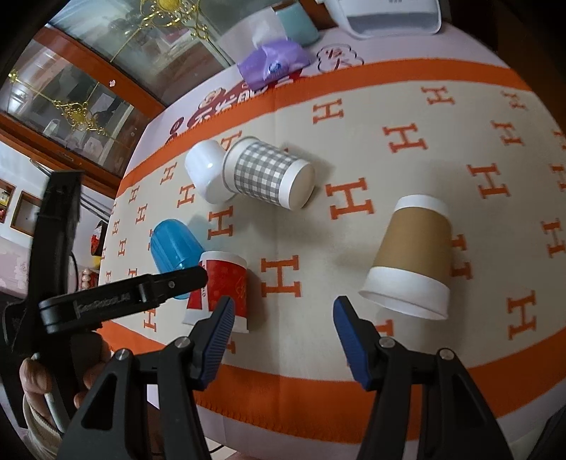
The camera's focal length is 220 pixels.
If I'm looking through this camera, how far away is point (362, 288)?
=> 141 millimetres
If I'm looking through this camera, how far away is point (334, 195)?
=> 223 millimetres
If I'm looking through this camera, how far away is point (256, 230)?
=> 253 millimetres
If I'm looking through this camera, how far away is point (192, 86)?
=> 556 millimetres
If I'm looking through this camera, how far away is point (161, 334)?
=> 283 millimetres
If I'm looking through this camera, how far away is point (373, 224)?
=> 196 millimetres
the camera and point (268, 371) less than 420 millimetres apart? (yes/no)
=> Yes
